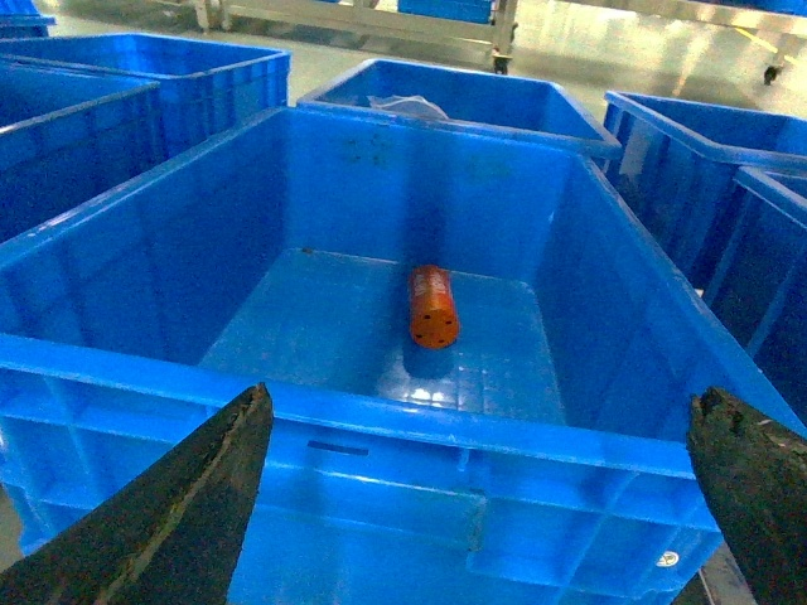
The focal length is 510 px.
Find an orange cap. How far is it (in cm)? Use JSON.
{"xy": [435, 322], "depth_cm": 45.5}
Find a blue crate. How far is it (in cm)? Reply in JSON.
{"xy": [214, 85], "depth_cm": 68.1}
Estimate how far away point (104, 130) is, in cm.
47.7
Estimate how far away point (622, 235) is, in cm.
35.0
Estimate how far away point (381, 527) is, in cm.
16.8
